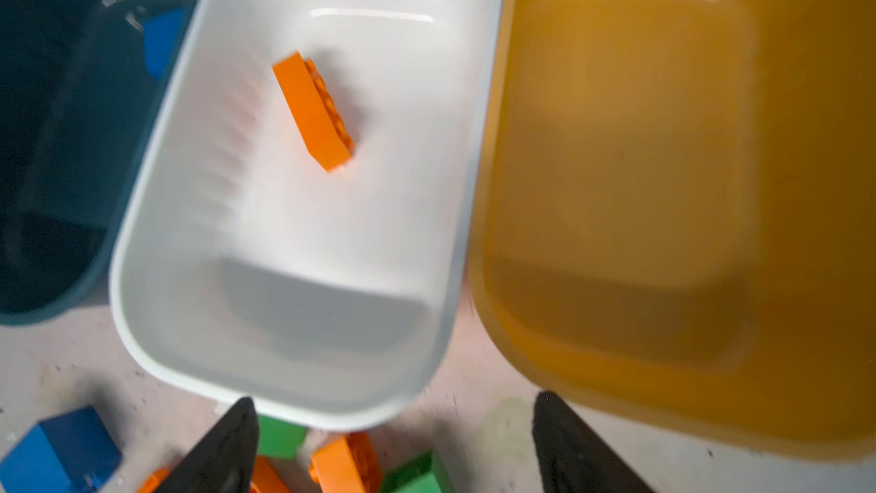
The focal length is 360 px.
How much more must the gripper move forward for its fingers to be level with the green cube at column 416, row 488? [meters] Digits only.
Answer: 0.030
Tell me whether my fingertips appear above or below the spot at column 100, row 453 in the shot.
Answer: above
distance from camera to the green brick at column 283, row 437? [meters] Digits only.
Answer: 0.187
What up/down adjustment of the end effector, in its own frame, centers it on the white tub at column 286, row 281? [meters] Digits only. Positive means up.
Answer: -0.051
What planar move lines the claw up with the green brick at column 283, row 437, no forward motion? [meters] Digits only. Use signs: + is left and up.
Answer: 0.055, -0.098
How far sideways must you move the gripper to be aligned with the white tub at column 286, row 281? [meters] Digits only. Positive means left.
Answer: 0.062
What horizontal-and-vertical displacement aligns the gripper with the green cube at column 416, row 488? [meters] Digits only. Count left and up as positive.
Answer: -0.013, -0.094
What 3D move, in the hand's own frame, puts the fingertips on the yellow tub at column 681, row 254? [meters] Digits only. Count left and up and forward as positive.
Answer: -0.160, -0.022, 0.100
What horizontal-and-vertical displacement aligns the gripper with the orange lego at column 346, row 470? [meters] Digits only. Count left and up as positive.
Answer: 0.020, -0.093
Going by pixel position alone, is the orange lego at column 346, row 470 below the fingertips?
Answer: yes
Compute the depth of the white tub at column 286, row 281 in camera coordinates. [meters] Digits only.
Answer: 0.222
